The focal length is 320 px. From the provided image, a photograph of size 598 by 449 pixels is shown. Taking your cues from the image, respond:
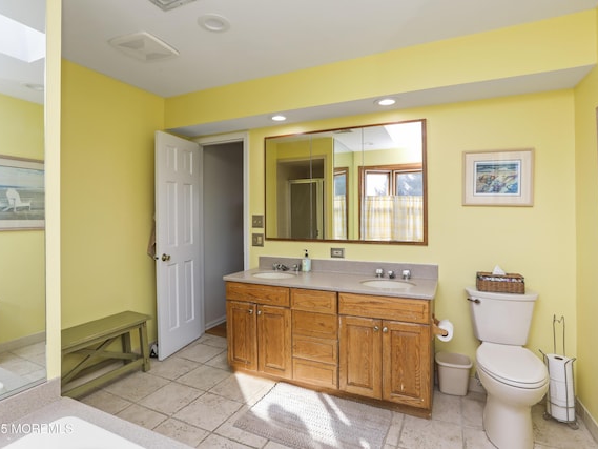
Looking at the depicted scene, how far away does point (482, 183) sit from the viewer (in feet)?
7.78

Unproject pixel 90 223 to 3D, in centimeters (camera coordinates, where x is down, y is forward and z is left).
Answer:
(-1, 267, 170)

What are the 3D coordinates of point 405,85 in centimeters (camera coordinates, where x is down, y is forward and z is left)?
(-98, 225, -75)

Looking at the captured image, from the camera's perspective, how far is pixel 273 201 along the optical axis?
3.15 meters

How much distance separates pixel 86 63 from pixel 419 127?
8.74 ft

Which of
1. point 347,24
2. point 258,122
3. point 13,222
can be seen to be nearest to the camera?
point 13,222

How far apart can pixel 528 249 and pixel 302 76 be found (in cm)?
216

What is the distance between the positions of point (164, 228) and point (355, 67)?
7.12 feet

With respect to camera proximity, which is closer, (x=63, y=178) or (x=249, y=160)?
(x=63, y=178)

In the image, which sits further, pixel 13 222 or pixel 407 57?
pixel 407 57

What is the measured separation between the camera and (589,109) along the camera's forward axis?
6.34 feet

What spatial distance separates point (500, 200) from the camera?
7.63 ft

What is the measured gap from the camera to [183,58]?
245 cm

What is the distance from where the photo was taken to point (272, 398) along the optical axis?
2341 millimetres

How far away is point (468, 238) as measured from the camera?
2.43 metres

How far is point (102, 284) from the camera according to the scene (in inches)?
109

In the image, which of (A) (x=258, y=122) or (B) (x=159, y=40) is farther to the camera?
(A) (x=258, y=122)

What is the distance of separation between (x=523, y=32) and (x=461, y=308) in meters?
1.91

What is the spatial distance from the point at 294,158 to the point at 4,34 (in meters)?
2.12

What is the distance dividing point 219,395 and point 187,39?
99.3 inches

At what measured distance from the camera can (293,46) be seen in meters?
2.27

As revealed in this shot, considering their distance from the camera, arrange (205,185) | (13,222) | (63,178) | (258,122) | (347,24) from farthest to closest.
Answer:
(205,185) > (258,122) > (63,178) > (347,24) > (13,222)

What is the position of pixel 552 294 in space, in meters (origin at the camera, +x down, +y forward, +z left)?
(0.50, 2.22, -1.78)
